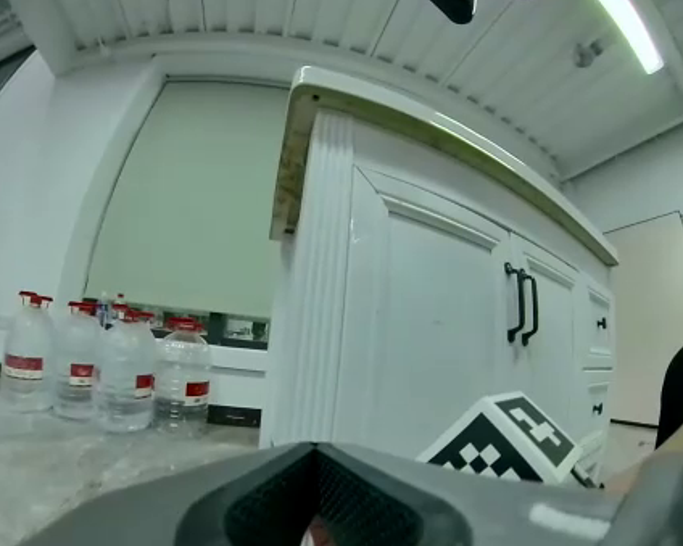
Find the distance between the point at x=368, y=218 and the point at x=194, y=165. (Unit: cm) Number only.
173.1
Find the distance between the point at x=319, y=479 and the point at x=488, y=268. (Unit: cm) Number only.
36.9
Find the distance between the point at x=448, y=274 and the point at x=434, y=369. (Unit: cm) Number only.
12.4
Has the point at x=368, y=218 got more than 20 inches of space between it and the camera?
Nope.
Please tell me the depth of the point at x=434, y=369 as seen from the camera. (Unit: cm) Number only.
26.7
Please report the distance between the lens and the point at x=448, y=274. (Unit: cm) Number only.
31.4
